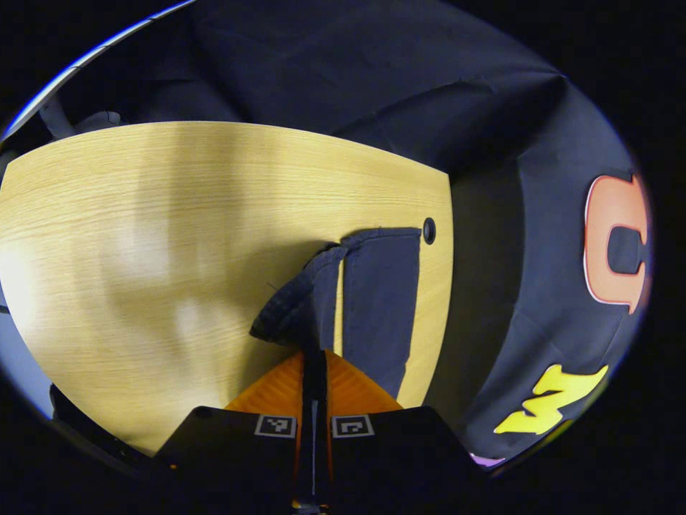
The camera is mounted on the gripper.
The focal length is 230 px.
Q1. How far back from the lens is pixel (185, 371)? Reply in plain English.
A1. The depth is 17 cm.

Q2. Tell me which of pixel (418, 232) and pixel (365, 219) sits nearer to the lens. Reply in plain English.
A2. Pixel (365, 219).

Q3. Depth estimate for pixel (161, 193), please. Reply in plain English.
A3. Estimated at 15 cm.

